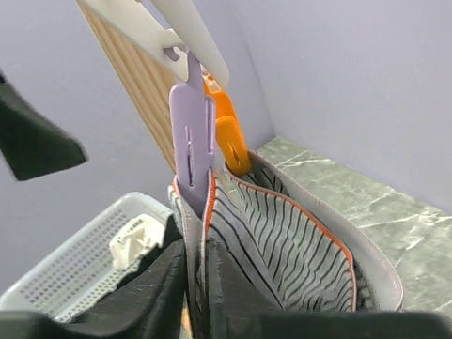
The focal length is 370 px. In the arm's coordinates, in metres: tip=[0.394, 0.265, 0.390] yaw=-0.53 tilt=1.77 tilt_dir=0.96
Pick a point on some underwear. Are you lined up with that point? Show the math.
Underwear: at (296, 249)
Going straight down, the gripper lands at: (195, 250)
Offset right in the picture ≈ 0.035 m
Offset up in the picture ≈ 0.030 m
Picture right, in the arm's axes = (cos(yaw), sin(yaw)) = (cos(-0.53), sin(-0.53)) = (0.863, -0.506)
Picture up, in the arm's axes = (-sin(yaw), cos(yaw)) = (0.506, 0.863)
Move = offset right * picture right + offset up * picture up = 0.035 * (0.863, -0.506) + 0.030 * (0.506, 0.863) = (0.045, 0.008) m
Target = tip + move = (0.394, 0.265) + (0.045, 0.008) = (0.439, 0.273) m
Length of the move = sqrt(0.045^2 + 0.008^2) = 0.046 m
Lined up (within 0.02 m)? 0.046 >= 0.02, so no
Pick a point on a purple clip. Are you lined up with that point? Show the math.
Purple clip: at (193, 136)
Going straight down, the gripper lands at: (195, 250)
Offset right in the picture ≈ 0.011 m
Offset up in the picture ≈ 0.037 m
Picture right, in the arm's axes = (cos(yaw), sin(yaw)) = (cos(-0.53), sin(-0.53)) = (0.863, -0.506)
Picture up, in the arm's axes = (-sin(yaw), cos(yaw)) = (0.506, 0.863)
Move = offset right * picture right + offset up * picture up = 0.011 * (0.863, -0.506) + 0.037 * (0.506, 0.863) = (0.028, 0.026) m
Target = tip + move = (0.394, 0.265) + (0.028, 0.026) = (0.422, 0.291) m
Length of the move = sqrt(0.028^2 + 0.026^2) = 0.038 m
Lined up (within 0.02 m)? 0.038 >= 0.02, so no
